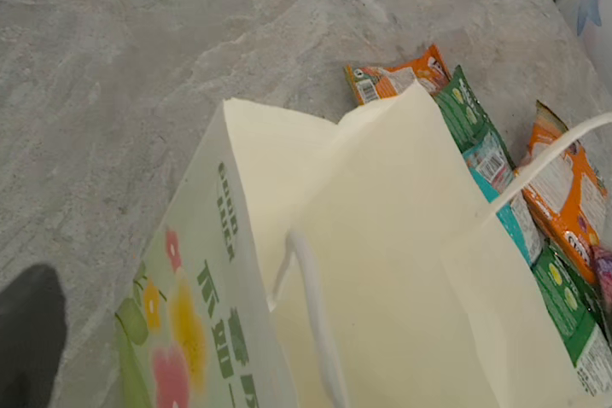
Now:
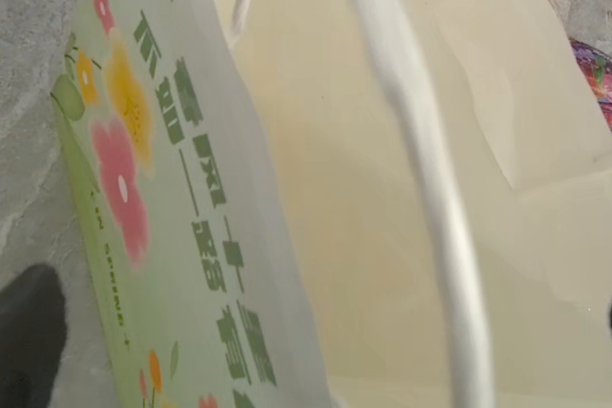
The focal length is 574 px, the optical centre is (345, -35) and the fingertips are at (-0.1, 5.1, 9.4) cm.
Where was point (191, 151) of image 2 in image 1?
[239, 387]
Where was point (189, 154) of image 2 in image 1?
[237, 390]
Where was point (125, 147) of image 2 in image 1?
[181, 375]
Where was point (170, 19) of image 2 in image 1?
[227, 275]
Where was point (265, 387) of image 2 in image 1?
out of view
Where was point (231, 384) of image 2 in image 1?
out of view
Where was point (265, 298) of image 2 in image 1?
out of view
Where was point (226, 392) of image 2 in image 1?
out of view
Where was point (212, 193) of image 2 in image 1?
out of view
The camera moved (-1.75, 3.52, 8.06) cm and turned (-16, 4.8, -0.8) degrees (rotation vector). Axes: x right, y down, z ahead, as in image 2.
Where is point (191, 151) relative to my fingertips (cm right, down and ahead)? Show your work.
Match in image 1: (239, 387)
Lens distortion: small, but non-square pixels can throw off triangulation
Depth ~ 16.6 cm
Right of the camera ~ -4.4 cm
Down from the camera ~ 5.0 cm
Offset = (right, down, depth) - fingertips = (-4.4, 5.0, 16.6) - (-0.1, 5.1, 9.4) = (-4.3, -0.1, 7.2) cm
Between the fingers? no
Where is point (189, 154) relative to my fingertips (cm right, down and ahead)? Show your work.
Match in image 1: (237, 390)
Lens distortion: small, but non-square pixels can throw off triangulation
Depth ~ 16.8 cm
Right of the camera ~ -4.5 cm
Down from the camera ~ 5.2 cm
Offset = (right, down, depth) - fingertips = (-4.5, 5.2, 16.8) - (-0.1, 5.1, 9.4) = (-4.4, 0.1, 7.4) cm
Between the fingers? no
